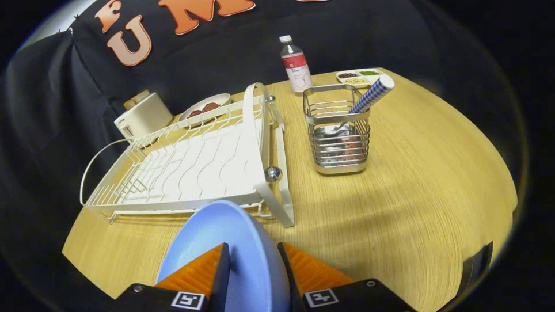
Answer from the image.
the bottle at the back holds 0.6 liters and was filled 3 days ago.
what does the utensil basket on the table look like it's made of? shiny metal
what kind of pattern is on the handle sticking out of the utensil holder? it has a blue and white checked pattern.
From the camera, how far is the spot at (287, 87)? Report lengths in m. No need to be exact. Reply in plain English. 0.54 meters.
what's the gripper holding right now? it's holding a light blue plate or shallow dish between its orange fingers.
Depth reading at the spot at (99, 172)? Report lengths in m. No need to be exact. Reply in plain English. I'd say 0.65 meters.
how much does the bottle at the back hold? the bottle holds 0.6 liters.
Quick one: depth of the spot at (144, 116)? Report lengths in m. No need to be exact. Reply in plain English. Approximately 0.49 meters.
What's the depth of the white dish rack at (198, 162) in this frame? Report lengths in m. No need to be exact. Reply in plain English. Around 0.34 meters.
